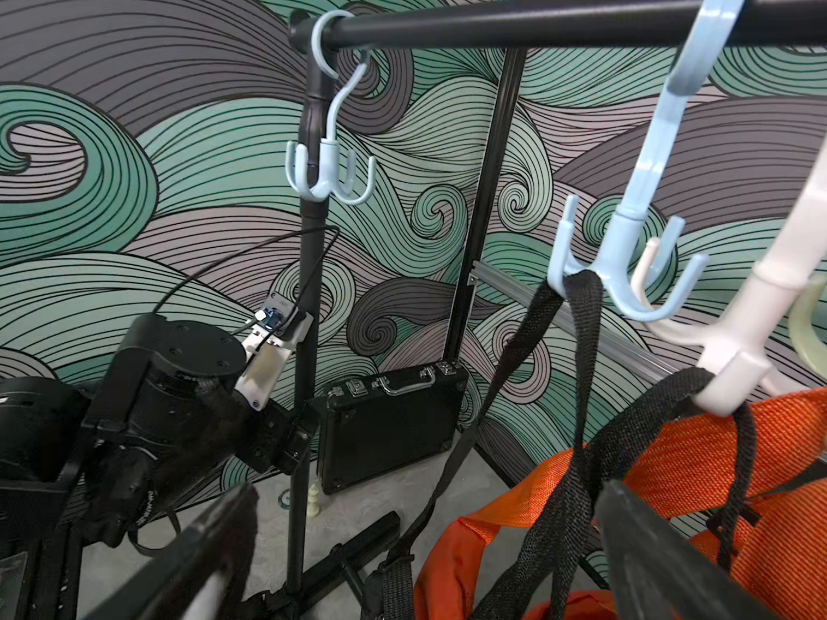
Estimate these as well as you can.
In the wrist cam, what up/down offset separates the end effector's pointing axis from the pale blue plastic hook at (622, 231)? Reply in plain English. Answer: Measured in the wrist cam image, the pale blue plastic hook at (622, 231)'s vertical distance from the end effector's aim line is 3.5 cm up.
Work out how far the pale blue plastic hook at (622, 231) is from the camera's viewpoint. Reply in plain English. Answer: From the lens, the pale blue plastic hook at (622, 231) is about 17.2 cm away.
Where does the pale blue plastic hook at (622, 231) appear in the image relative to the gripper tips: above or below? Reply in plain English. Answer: The pale blue plastic hook at (622, 231) appears above the gripper tips in the image.
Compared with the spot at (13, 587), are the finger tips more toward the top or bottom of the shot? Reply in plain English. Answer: The finger tips are nearer the top of the shot than the spot at (13, 587).
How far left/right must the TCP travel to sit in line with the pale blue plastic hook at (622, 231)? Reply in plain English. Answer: To line the gripper up with the pale blue plastic hook at (622, 231), it needs to move 9.4 cm right.
